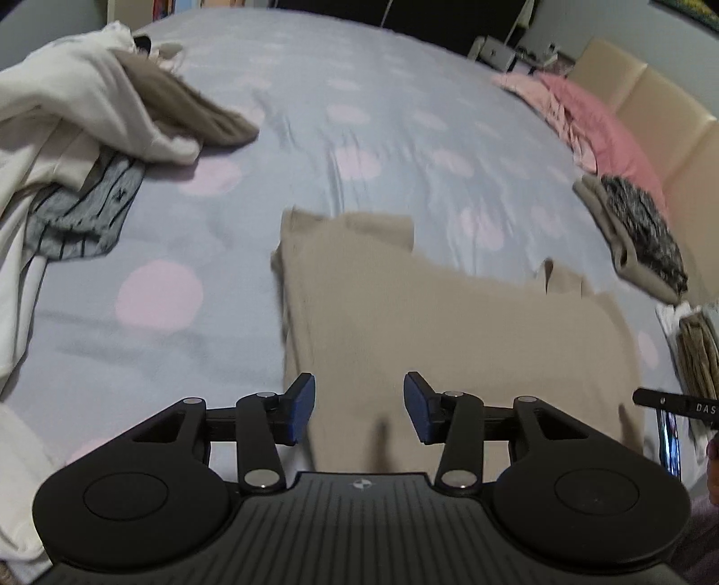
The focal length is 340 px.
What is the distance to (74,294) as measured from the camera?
191 millimetres

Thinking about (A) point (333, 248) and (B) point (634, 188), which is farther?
(B) point (634, 188)

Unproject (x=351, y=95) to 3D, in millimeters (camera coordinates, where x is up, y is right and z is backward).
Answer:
(355, -17, -504)

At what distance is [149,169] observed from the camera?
27.6 cm

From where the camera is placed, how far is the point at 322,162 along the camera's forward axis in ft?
1.177

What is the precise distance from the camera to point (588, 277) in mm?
414

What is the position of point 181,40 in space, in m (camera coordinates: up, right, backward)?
(0.642, -0.444, -0.547)

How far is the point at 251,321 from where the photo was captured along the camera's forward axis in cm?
23.0

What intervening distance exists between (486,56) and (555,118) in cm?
109.4

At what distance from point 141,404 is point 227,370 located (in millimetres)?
65

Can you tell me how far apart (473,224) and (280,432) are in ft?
1.155

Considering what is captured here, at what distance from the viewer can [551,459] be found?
5.9 centimetres

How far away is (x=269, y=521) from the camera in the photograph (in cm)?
4.8

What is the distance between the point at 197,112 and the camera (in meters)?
0.265

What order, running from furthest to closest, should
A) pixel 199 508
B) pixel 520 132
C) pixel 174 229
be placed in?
pixel 520 132 > pixel 174 229 > pixel 199 508

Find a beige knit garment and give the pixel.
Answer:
[450,332]

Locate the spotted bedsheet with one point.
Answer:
(360, 135)

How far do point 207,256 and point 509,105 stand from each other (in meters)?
1.036

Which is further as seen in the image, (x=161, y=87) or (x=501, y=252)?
(x=501, y=252)
